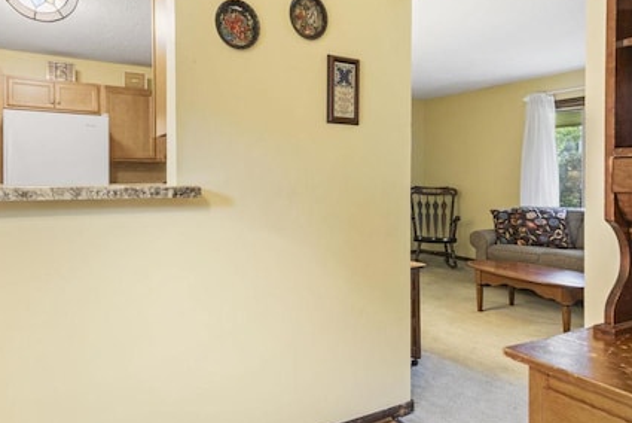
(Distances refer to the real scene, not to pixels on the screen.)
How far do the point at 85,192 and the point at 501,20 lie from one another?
3179 mm

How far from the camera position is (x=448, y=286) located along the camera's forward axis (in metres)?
4.97

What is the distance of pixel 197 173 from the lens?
160 cm

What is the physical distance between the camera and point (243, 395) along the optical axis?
178 cm

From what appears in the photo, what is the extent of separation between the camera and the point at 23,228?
1309 mm

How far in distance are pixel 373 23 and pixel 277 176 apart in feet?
2.90

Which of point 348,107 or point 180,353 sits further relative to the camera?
point 348,107

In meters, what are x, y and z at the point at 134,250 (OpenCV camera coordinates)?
(-0.65, 0.14, 1.50)

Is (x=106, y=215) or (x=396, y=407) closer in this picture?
(x=106, y=215)

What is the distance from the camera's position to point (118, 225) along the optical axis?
1464 mm

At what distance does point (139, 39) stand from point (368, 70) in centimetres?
231

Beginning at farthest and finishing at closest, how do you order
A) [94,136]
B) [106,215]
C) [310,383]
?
[94,136] > [310,383] > [106,215]

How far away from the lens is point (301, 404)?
194 centimetres

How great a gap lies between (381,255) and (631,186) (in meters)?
1.13

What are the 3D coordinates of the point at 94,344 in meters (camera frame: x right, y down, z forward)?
(-0.77, 0.46, 1.46)

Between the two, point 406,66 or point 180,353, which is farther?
point 406,66

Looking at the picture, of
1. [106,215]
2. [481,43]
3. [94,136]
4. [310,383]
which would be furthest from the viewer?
[481,43]

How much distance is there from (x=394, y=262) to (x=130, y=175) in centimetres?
290

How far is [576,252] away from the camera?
4.40 meters

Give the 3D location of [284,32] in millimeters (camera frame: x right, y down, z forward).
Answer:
(-134, -755, 1759)

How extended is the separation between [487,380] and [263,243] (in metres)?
1.73

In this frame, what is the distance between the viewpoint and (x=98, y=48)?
3539mm

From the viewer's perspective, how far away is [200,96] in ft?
5.17
